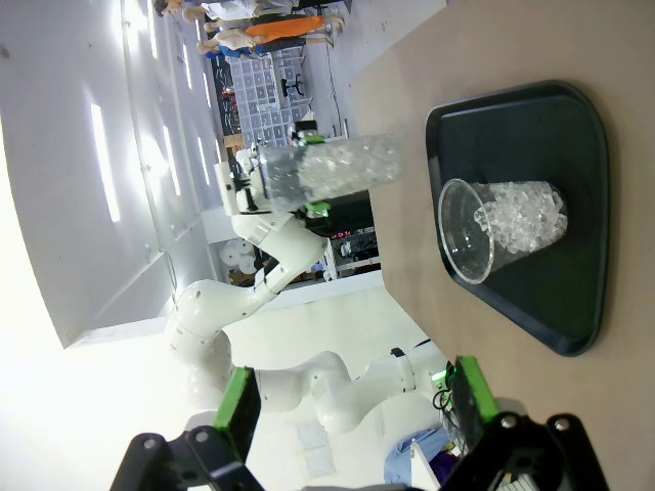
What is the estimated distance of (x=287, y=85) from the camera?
6651 mm

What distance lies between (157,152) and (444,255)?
15.253 feet

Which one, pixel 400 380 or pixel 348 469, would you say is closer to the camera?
pixel 400 380

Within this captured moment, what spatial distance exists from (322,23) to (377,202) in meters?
3.47

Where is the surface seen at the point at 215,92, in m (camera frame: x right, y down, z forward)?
(-2.381, -3.483, 6.974)

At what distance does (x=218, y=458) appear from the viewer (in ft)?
0.29

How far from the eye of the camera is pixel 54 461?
2.03 m

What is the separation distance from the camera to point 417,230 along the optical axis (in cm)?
69.8

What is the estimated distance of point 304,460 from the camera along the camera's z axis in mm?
2227

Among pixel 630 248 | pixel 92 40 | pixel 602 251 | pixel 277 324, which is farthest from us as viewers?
pixel 92 40

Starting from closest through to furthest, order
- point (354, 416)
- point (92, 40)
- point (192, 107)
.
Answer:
1. point (354, 416)
2. point (92, 40)
3. point (192, 107)

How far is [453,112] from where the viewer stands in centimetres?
44.7

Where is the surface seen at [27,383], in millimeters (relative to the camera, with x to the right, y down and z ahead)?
(-2200, 921, 1916)

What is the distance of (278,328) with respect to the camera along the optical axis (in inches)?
76.48

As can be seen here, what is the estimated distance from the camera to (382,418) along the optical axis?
222.4cm

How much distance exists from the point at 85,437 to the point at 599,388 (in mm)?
2945

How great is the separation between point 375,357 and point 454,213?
1834 millimetres

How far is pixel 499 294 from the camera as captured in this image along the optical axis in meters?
0.45

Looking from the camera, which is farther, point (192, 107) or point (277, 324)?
point (192, 107)

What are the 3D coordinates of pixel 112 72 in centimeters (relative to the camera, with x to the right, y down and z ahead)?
(-234.2, -200.8, 313.5)

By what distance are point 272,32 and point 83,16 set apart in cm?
204.0

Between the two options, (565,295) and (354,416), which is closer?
(565,295)

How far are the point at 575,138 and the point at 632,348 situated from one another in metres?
0.19
